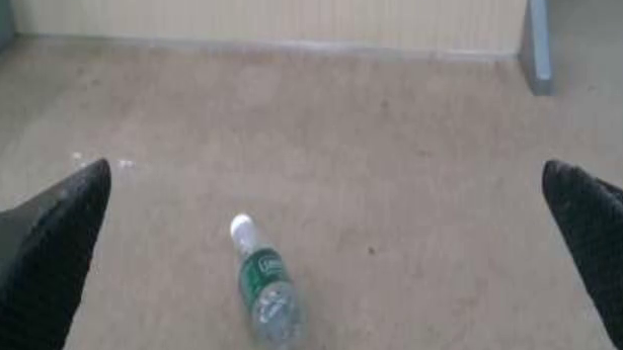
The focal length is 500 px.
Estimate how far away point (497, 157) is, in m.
0.789
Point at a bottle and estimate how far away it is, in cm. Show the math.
Position in the image: (269, 296)
Opposite edges: (240, 291), (288, 276)
Span in pixels = sqrt((288 - 240)^2 + (291 - 276)^2) = 50 px
Actual span ≈ 5.5 cm
Depth = focal length * actual span / span in pixels = 500 * 5.5 / 50 = 55.0 cm
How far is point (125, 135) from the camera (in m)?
0.892
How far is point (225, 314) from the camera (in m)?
0.583
